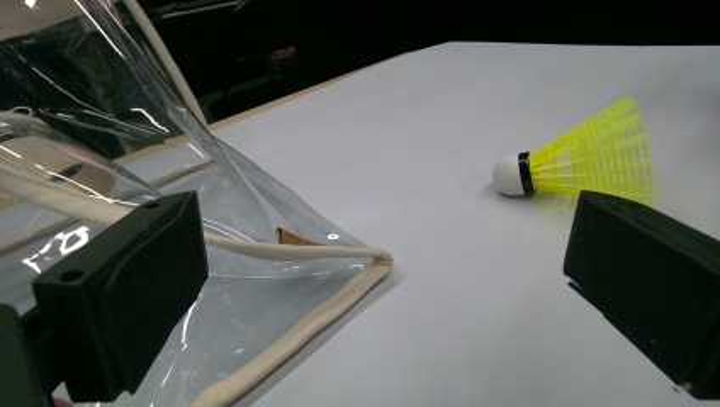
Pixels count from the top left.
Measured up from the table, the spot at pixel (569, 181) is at 21mm.
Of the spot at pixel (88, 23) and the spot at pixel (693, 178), the spot at pixel (693, 178) is lower.
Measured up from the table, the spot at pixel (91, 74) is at 99mm.
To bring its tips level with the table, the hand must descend 72mm.
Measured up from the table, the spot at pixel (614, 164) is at 34mm.
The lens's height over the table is 140mm.
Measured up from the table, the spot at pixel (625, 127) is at 50mm.
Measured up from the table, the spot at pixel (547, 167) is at 26mm.
